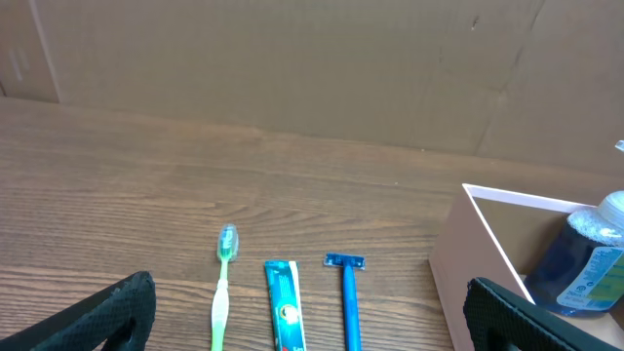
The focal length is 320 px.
The distance separating the toothpaste tube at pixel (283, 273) from the fingertips is 0.215 metres.
